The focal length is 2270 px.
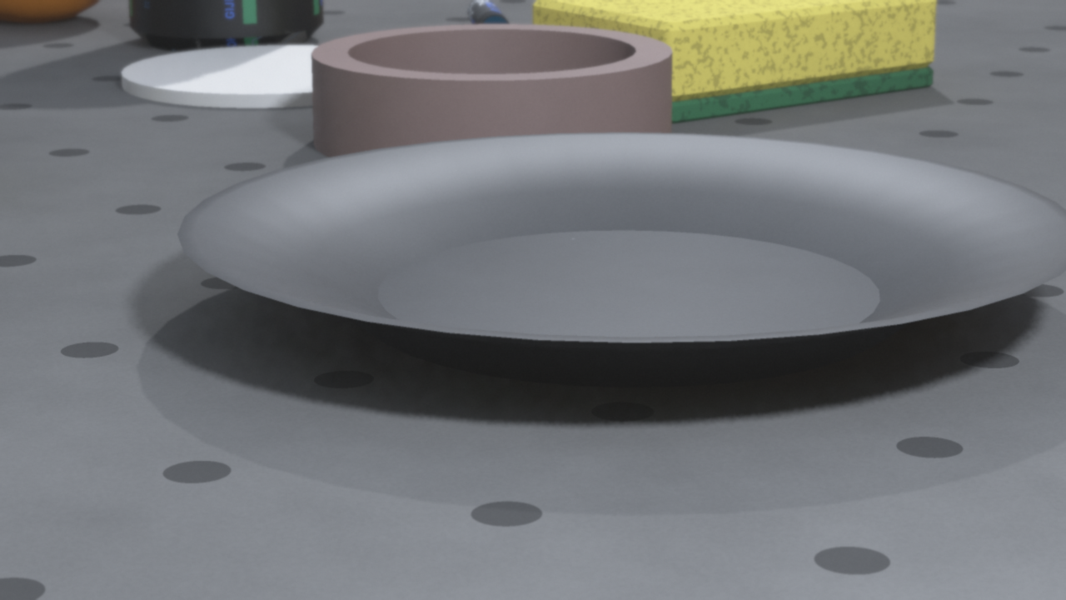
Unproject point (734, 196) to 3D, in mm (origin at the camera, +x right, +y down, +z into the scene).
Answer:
(44, -22, 492)

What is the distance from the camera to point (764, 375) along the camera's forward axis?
1.294ft

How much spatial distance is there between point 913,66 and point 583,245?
23.2cm

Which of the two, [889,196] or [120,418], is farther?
[889,196]

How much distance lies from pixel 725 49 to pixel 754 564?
33.4 centimetres

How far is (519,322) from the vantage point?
41.7 centimetres

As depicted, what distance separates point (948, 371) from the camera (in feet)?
1.312

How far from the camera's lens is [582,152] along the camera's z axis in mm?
509

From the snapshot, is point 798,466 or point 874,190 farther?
point 874,190

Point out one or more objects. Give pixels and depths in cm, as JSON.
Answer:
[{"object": "coaster", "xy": [226, 77], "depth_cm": 67.7}, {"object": "sponge", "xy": [769, 47], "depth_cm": 63.8}]

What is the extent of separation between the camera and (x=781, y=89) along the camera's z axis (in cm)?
64.5

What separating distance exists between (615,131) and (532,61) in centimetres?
7.5

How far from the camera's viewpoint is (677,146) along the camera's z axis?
0.511 m

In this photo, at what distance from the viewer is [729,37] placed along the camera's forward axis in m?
0.629

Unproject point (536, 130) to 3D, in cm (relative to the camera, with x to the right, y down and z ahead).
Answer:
(0.1, -4.2, 55.7)

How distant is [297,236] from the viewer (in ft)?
1.474

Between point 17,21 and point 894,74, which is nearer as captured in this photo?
point 894,74

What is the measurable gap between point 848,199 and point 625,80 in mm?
102
